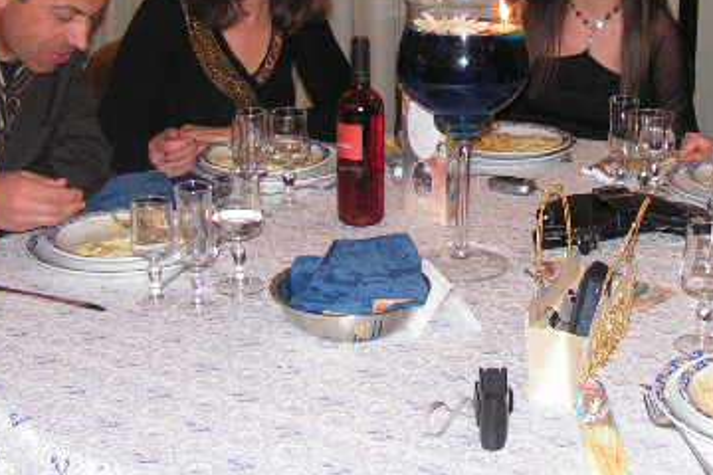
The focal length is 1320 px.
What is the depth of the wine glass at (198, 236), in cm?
171.9
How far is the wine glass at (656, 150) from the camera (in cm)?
225.3
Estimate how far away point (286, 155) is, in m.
2.176
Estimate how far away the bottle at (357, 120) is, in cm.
209.5
